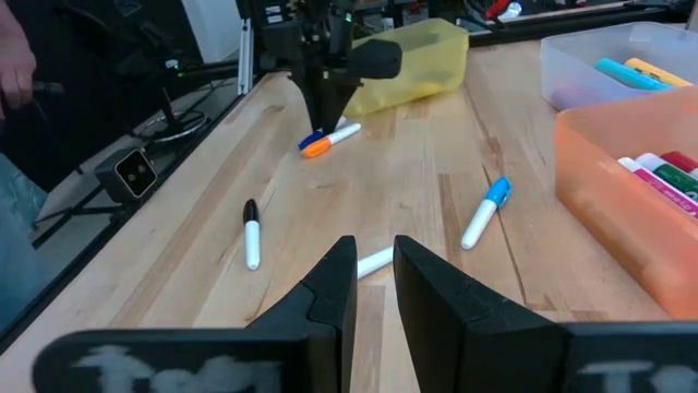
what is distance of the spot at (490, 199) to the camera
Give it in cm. 28.8 centimetres
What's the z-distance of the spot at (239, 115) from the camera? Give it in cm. 56.6 centimetres
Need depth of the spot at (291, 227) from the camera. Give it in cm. 31.6 centimetres
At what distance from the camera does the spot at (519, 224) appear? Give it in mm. 275 millimetres
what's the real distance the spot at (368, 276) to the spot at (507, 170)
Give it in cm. 17.7 centimetres
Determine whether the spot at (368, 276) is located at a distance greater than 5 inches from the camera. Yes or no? Yes
